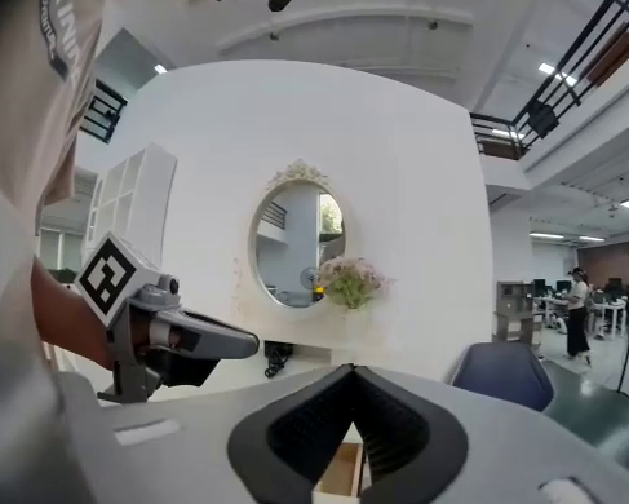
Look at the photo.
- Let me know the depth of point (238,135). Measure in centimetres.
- About 109.9 centimetres.
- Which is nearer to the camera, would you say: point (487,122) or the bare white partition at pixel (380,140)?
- The bare white partition at pixel (380,140).
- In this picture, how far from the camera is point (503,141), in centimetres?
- About 199.5 centimetres.
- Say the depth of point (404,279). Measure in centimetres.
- About 71.6 centimetres.
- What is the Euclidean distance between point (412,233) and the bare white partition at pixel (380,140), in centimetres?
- About 46.6 centimetres.
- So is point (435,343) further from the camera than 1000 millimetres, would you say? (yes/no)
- No.
